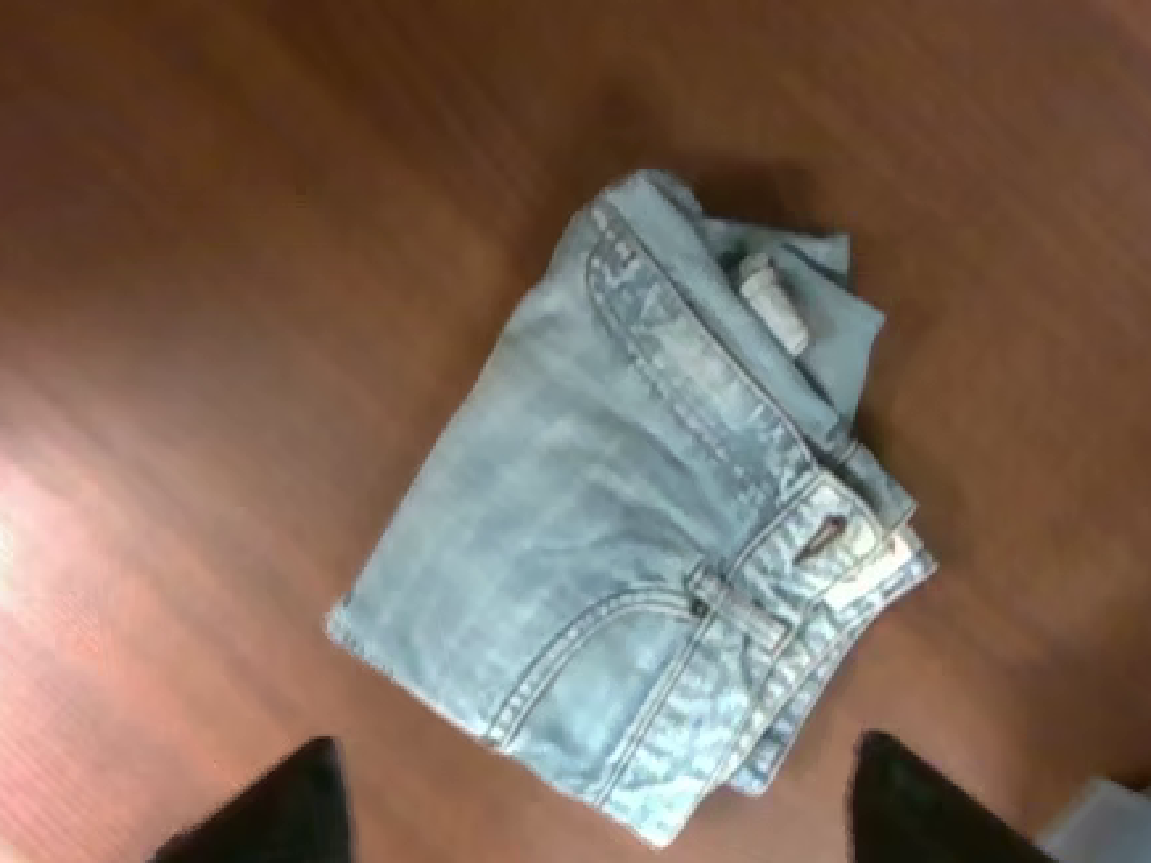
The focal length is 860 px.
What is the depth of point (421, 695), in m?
0.38
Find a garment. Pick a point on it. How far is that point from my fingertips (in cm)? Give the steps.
Where the fingertips would meet: pixel (596, 780), depth ≈ 9.5 cm
Garment: pixel (648, 552), depth ≈ 37.1 cm
Forward = object depth − fingertip depth = 37.1 − 9.5 = 27.6 cm
Right of the fingertips ≈ 1.9 cm
Down from the fingertips ≈ -0.1 cm
Distance = √(forward² + right² + down²) = √(27.6² + 1.9² + (-0.1)²) = 27.7 cm
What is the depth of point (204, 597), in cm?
41.0
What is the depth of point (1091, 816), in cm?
40.8
